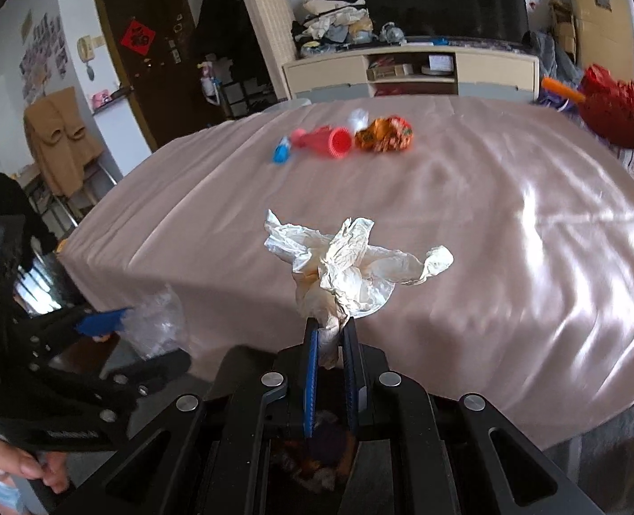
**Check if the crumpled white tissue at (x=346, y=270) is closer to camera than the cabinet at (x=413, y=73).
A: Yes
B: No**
A

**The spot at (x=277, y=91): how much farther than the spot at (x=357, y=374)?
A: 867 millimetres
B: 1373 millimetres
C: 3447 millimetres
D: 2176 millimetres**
B

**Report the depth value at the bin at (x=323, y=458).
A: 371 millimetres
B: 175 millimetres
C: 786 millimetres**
A

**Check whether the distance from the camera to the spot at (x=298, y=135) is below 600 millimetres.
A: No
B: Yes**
B

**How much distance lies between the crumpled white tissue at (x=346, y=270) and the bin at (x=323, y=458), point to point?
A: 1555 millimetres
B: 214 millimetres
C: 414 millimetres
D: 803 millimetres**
C

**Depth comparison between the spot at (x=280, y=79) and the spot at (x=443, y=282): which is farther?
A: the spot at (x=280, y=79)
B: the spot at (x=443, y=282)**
A

